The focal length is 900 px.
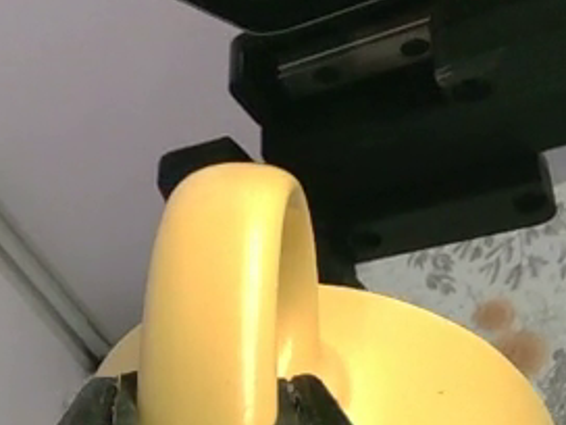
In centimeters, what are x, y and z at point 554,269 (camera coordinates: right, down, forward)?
(18.9, 3.8, 66.8)

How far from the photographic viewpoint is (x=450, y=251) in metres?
0.734

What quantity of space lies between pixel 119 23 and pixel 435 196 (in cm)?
54.0

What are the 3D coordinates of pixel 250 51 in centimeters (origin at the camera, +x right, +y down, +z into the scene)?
(-0.7, -3.5, 19.5)

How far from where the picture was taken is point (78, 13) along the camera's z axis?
27.52 inches

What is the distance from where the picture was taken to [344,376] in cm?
12.4

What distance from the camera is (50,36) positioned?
2.326ft

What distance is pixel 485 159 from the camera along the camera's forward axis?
208 mm

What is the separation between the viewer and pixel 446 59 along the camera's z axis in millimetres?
173

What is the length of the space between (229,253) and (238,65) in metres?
0.109

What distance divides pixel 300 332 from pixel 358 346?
18 millimetres

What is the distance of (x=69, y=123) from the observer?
0.755m

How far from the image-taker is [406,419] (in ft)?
0.403

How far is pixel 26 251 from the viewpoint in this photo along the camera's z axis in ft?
2.690

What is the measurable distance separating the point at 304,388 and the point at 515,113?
11.9 cm

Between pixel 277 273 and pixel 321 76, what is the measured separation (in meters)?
0.104

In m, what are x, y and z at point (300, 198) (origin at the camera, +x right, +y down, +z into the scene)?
(0.002, -0.002, 0.109)

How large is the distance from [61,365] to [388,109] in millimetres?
707
